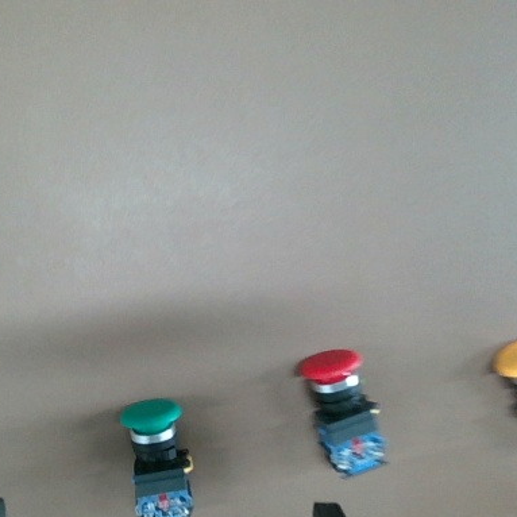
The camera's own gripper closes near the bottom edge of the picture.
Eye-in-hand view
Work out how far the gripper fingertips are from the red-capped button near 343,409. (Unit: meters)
0.203
